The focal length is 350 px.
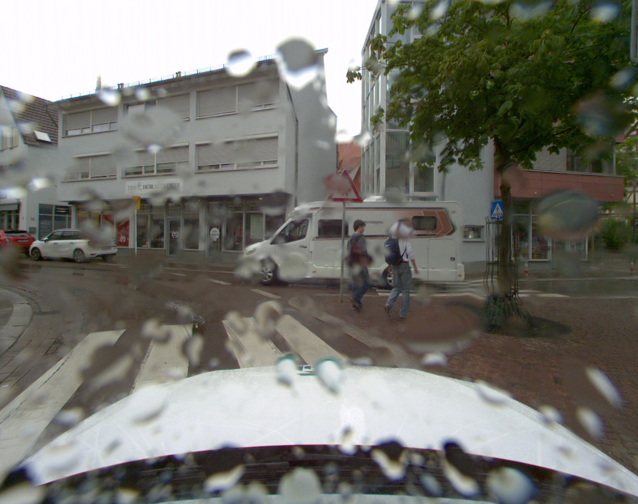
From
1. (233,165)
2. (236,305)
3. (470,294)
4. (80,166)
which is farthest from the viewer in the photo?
(80,166)

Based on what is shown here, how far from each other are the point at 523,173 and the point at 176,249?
63.7 ft

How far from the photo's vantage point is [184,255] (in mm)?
18665

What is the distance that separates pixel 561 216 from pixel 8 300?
2331 centimetres

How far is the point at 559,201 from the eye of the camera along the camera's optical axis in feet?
57.3

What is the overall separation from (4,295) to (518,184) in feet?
60.9

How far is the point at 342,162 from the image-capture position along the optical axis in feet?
106

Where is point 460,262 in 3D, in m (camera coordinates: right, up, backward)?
(4.09, -0.29, -10.31)

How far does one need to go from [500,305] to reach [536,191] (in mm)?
12566

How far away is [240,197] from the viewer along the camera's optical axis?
17.0m

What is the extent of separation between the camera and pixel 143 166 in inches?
726

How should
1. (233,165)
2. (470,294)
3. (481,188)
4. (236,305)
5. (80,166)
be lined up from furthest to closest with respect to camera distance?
(80,166), (233,165), (481,188), (470,294), (236,305)

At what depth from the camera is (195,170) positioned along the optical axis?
17.2 m

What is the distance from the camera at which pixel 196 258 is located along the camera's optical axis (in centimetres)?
1835

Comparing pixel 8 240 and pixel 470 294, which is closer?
pixel 470 294

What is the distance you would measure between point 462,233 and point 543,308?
3489 mm

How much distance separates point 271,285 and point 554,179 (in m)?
14.0

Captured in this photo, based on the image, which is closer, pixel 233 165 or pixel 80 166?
pixel 233 165

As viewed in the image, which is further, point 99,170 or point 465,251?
point 99,170

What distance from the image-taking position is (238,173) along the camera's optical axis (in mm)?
16351

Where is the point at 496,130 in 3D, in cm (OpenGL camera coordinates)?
(248, 169, -490)

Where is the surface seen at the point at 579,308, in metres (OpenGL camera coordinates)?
(5.17, -1.10, -7.19)

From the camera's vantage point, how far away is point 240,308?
732cm
